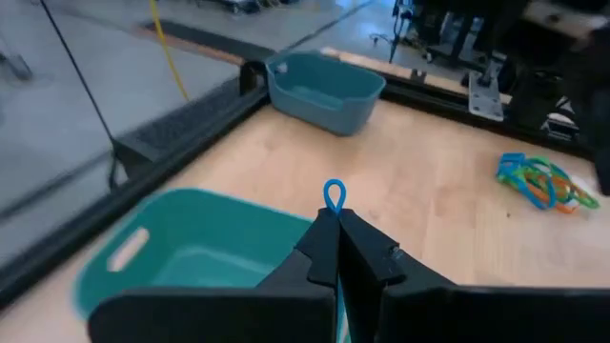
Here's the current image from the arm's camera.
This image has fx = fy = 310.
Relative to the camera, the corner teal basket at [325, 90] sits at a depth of 48.9 cm.
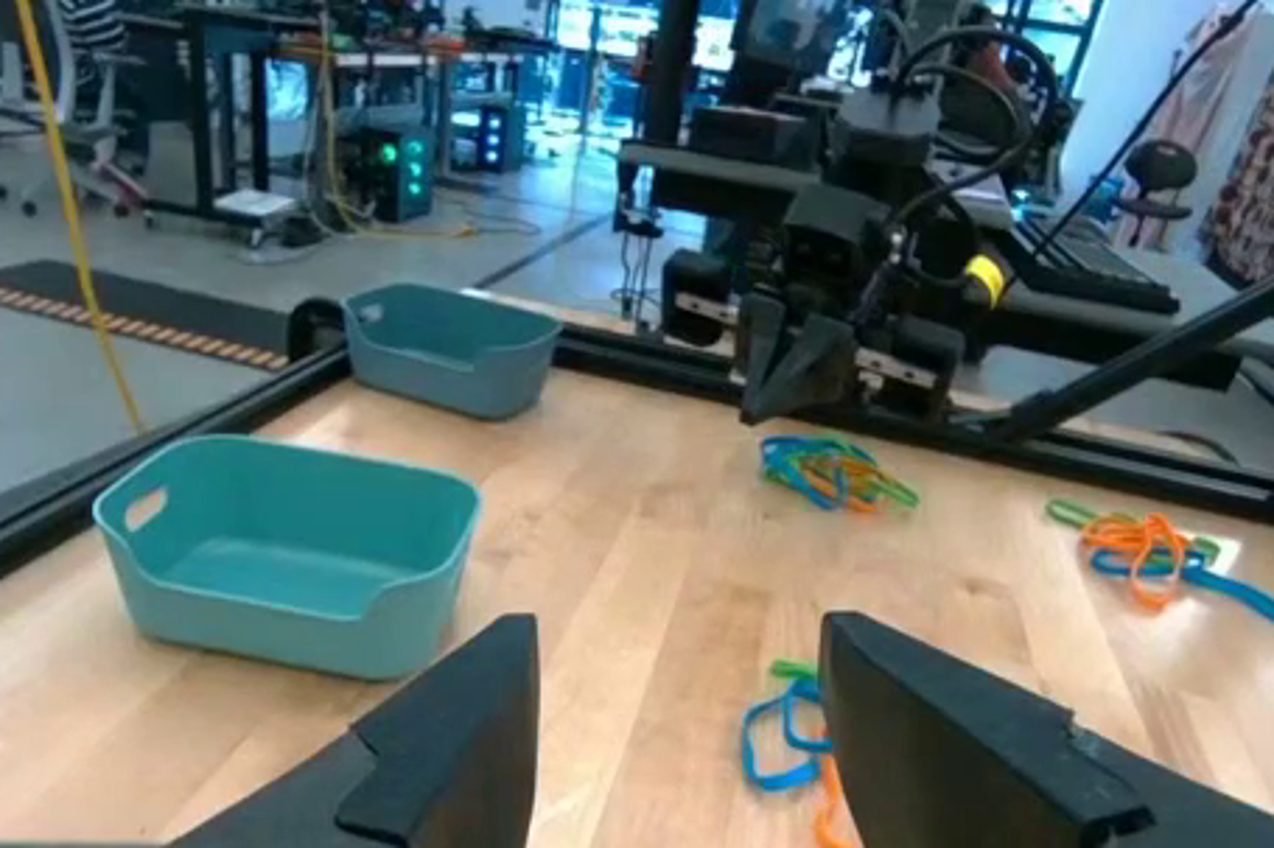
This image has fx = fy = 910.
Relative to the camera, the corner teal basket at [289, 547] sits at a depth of 46.2 cm.
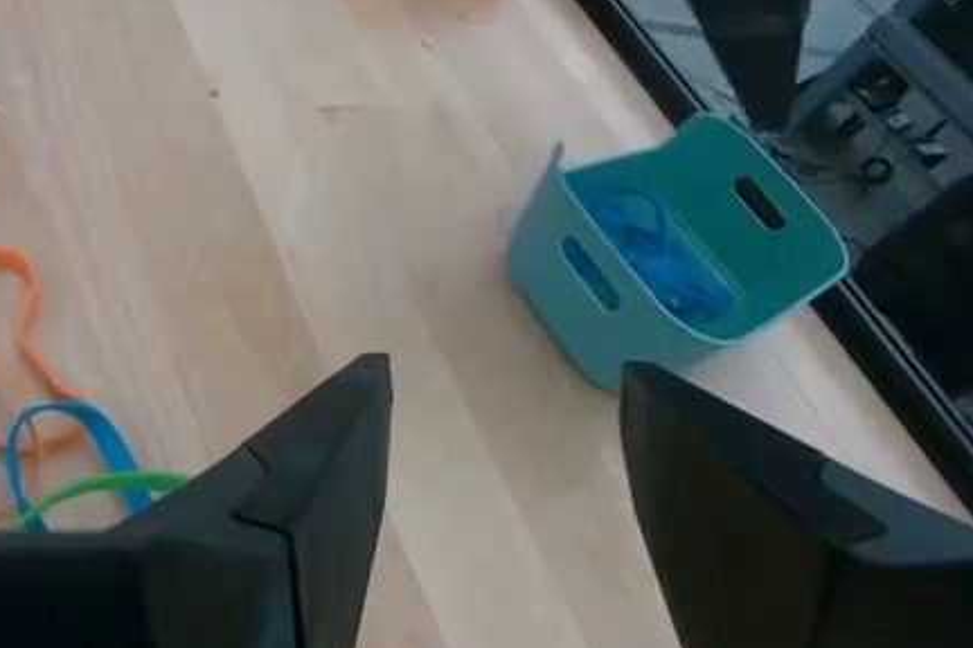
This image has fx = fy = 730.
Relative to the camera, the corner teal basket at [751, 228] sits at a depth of 37.4 cm.
